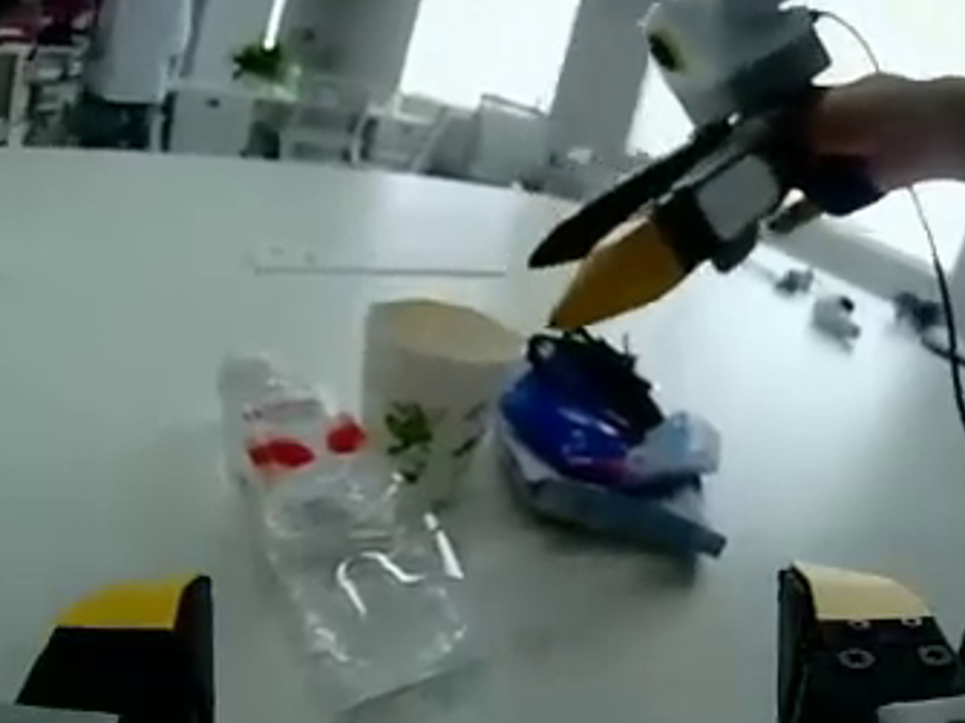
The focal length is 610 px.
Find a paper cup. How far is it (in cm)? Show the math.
Position in the image: (439, 361)
Opposite edges: (365, 364), (488, 426)
Apparent span = sqrt((488 - 365)**2 + (426 - 364)**2) = 138 px
Real span ~ 6.0 cm
Depth = focal length * real span / apparent span = 610 * 6.0 / 138 = 26.5 cm
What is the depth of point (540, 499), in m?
0.273
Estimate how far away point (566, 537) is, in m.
0.282
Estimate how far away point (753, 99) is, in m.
0.233
